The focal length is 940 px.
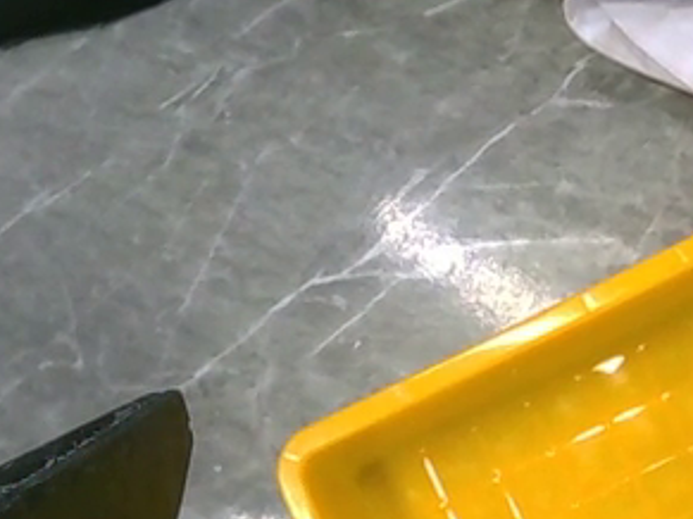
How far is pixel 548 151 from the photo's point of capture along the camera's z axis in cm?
44.9

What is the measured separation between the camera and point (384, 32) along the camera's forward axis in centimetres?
49.1

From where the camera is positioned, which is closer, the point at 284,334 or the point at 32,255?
the point at 284,334

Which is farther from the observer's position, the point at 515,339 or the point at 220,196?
the point at 220,196

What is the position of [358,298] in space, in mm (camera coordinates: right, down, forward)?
(6, 19, 459)

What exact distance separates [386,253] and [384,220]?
1.7 cm

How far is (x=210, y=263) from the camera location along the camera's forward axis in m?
0.487

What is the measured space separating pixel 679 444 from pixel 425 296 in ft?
0.450

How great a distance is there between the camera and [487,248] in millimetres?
446

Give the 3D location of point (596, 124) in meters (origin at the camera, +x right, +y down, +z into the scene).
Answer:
(0.121, -0.065, 0.445)

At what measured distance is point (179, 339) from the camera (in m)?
0.481

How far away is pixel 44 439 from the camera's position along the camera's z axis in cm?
48.9

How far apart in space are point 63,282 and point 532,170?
0.249m

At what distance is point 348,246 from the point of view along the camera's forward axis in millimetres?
467

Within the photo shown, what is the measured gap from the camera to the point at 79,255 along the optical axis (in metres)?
0.510

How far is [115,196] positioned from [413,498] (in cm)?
22.5

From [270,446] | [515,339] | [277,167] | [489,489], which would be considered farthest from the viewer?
[277,167]

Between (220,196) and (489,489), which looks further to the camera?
(220,196)

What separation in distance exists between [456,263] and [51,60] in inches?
10.22

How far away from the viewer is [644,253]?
16.65 inches

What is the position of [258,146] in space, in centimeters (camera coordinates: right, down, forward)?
(-4.4, -5.8, 49.6)

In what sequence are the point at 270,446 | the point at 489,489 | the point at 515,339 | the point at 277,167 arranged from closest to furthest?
the point at 515,339 → the point at 489,489 → the point at 270,446 → the point at 277,167

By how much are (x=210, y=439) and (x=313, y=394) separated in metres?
0.055
